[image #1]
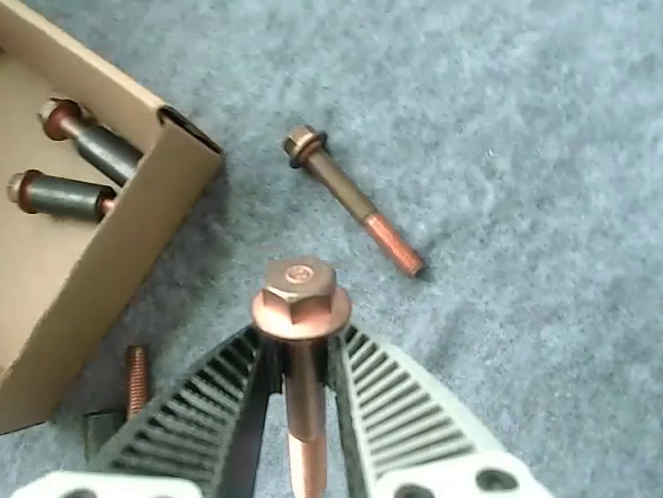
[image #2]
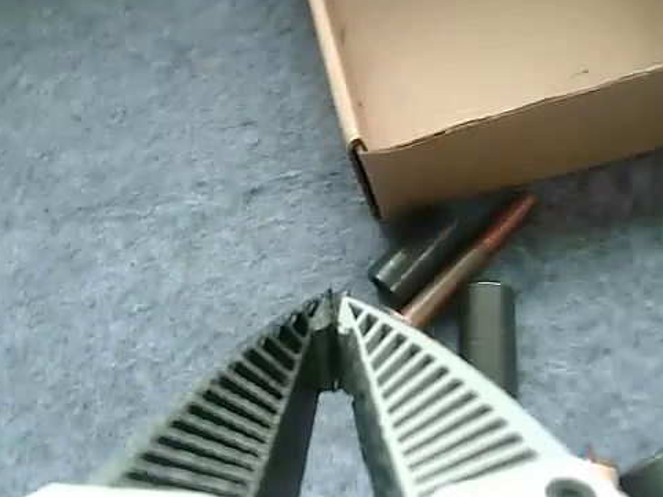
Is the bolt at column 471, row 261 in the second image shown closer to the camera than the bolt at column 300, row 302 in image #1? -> Nope.
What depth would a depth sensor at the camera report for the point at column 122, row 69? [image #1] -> About 248 millimetres.
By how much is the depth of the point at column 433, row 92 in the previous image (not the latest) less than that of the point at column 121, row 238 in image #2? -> 37 millimetres.
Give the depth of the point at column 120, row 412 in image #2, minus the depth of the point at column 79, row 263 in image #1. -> 35 millimetres.
